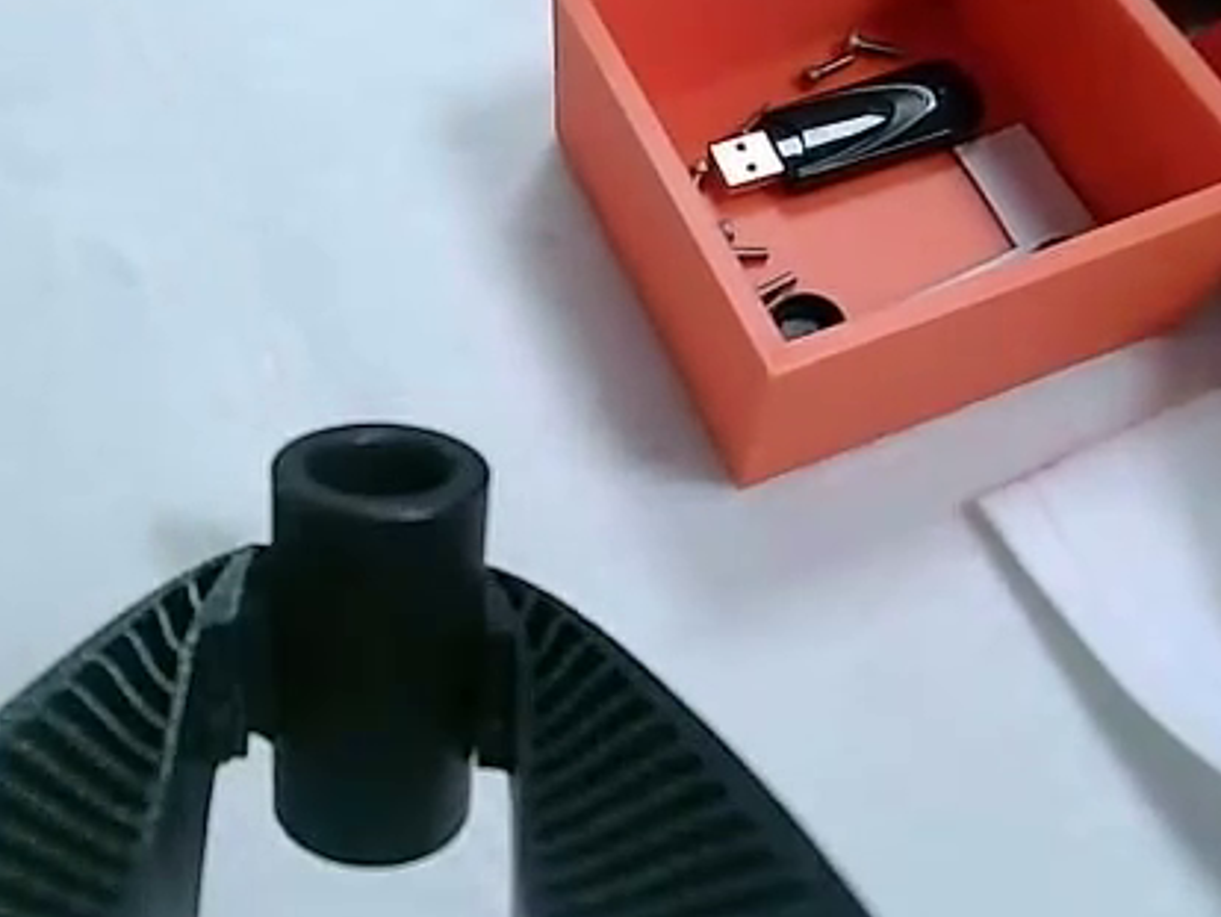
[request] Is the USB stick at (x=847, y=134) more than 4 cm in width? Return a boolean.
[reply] False
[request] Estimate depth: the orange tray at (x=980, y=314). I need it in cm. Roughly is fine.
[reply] 24 cm.
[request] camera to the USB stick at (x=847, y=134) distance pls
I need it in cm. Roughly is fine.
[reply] 29 cm.
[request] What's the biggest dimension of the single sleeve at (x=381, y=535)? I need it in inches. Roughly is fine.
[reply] 2 in.
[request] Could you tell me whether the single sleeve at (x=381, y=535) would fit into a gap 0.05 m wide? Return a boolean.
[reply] True
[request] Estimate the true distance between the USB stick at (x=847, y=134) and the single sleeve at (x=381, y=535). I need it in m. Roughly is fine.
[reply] 0.21 m.
